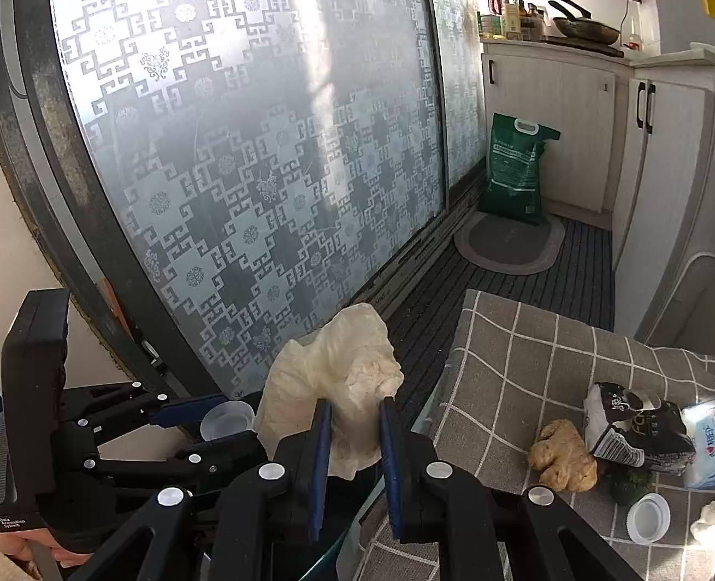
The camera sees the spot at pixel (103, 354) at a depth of 11.6 inches.
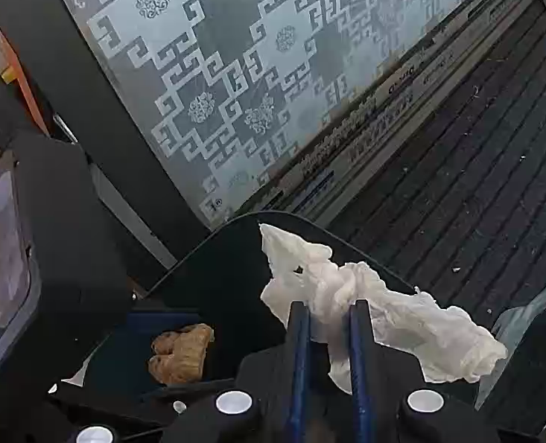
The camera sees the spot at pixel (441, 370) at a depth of 5.1 inches.
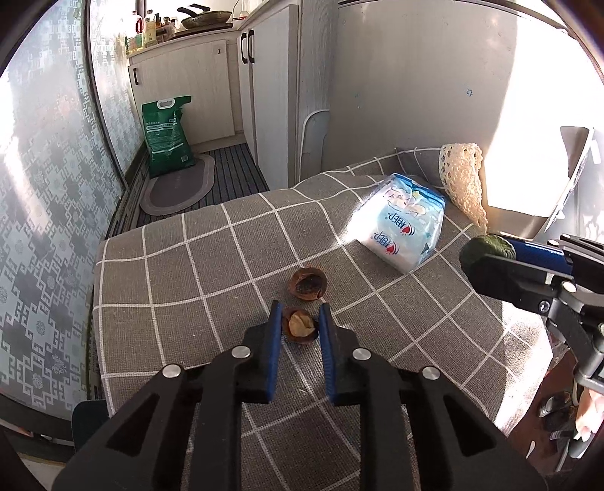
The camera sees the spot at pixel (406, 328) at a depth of 4.8 inches.
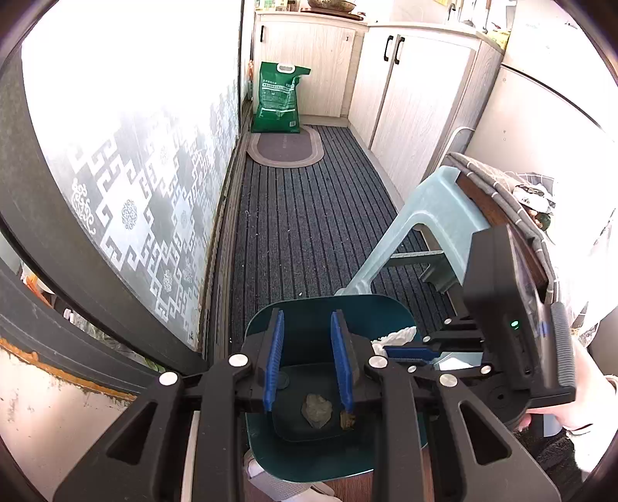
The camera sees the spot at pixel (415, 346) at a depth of 7.2 inches.
